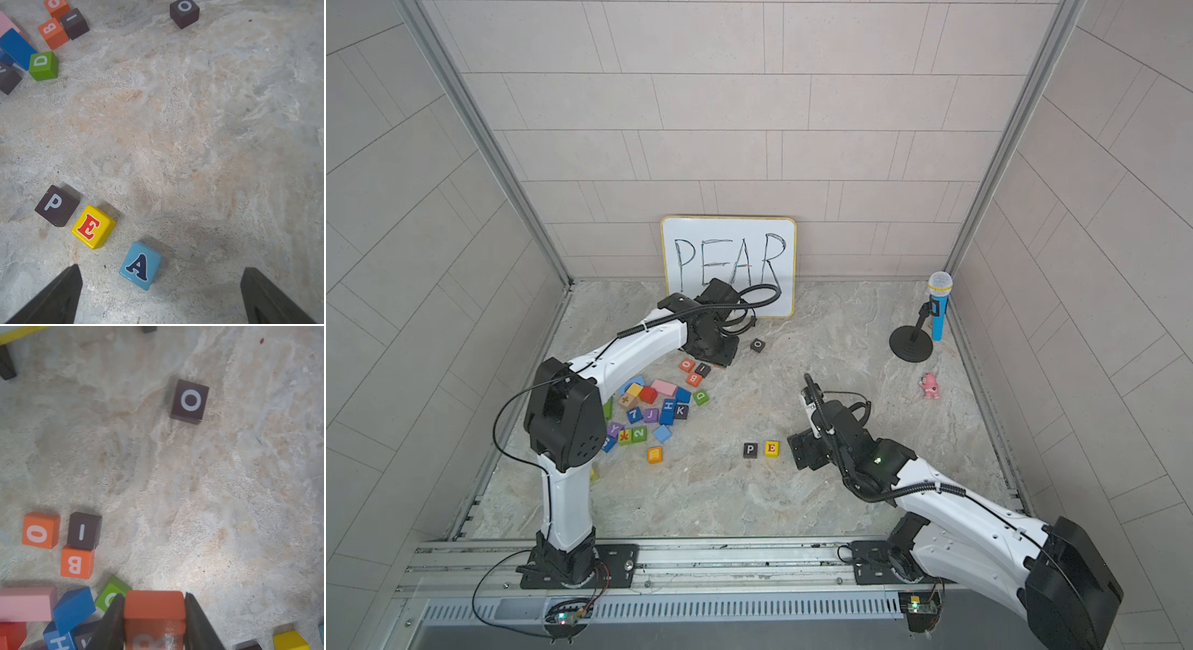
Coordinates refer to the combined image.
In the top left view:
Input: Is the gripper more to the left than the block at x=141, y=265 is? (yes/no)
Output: No.
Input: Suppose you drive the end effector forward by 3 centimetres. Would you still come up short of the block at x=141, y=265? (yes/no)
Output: Yes.
